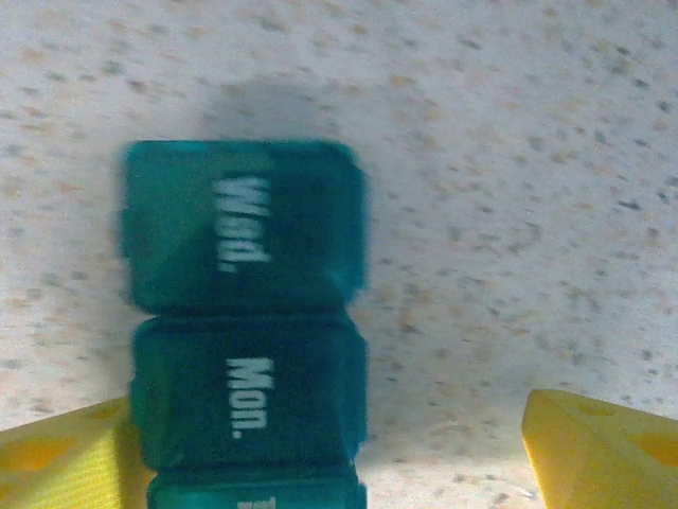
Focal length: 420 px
The gap between the jaw tips and the teal pill box @ (244, 308) is about 4 cm.
